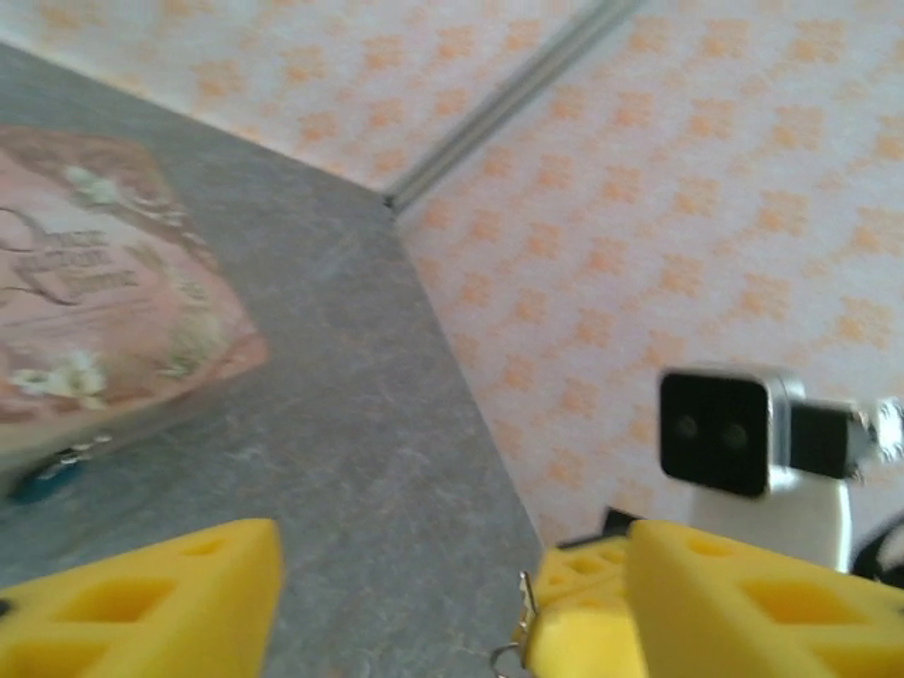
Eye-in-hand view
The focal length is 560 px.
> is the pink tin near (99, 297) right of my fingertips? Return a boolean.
false
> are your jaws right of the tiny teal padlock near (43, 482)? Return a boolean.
true
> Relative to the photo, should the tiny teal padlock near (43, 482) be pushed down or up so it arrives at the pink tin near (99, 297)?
up
